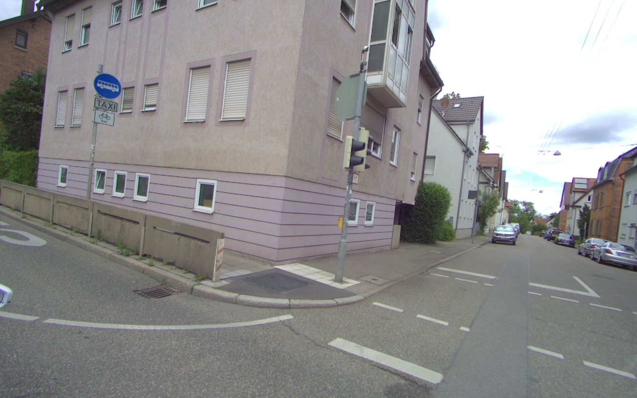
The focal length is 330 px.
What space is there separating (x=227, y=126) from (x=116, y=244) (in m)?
3.43

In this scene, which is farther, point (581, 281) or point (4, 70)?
point (4, 70)

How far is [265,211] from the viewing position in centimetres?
710

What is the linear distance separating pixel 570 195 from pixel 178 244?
295 feet

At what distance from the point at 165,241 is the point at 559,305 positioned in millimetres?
8089

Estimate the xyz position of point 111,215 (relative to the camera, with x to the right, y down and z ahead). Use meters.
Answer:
(-4.46, 0.16, 7.02)

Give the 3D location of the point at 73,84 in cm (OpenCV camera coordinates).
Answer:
(-923, -444, 1227)

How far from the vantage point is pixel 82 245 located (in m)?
6.96

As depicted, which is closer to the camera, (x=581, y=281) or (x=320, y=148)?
(x=320, y=148)

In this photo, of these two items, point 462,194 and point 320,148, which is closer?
point 320,148

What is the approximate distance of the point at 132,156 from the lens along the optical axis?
32.6ft

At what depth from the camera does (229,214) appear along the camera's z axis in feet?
25.1

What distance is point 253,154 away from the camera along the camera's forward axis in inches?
288

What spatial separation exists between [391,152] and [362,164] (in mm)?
5934

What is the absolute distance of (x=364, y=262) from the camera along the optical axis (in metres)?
9.24

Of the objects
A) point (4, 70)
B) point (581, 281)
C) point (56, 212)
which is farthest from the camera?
point (4, 70)

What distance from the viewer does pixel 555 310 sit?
21.1 feet

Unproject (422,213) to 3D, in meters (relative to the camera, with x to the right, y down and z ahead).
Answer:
(5.52, 0.27, 17.69)

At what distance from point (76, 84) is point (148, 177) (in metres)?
5.94

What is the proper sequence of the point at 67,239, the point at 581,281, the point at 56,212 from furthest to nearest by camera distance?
1. the point at 581,281
2. the point at 56,212
3. the point at 67,239

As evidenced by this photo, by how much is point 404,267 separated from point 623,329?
4.72 meters

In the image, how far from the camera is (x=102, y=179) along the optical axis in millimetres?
11276

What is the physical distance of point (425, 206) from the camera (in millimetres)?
17606
